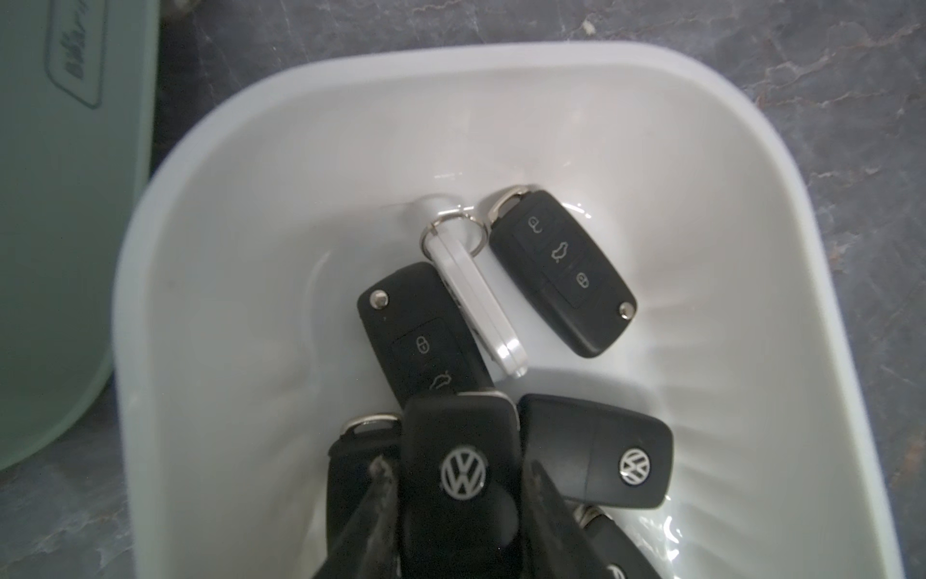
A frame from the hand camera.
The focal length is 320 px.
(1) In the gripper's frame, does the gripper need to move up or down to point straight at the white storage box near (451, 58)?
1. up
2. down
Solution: 1
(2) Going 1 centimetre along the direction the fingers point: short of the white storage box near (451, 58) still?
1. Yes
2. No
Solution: 1
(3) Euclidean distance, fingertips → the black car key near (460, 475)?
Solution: 1.3 centimetres
